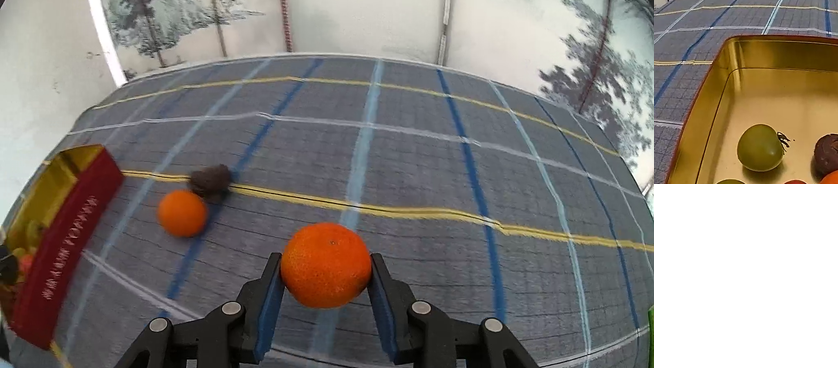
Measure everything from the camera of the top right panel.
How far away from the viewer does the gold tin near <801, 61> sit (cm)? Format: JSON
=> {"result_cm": 24.9}
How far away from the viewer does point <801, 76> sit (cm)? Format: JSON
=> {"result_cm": 25.1}
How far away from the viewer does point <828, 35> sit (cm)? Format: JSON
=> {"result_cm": 32.7}
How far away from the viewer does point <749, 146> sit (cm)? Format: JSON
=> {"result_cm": 15.6}
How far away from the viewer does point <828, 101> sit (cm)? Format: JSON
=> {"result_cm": 21.9}
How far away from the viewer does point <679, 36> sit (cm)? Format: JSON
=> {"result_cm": 37.8}
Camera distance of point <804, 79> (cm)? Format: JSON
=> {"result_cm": 24.6}
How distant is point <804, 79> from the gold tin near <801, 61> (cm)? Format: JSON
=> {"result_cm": 2.3}
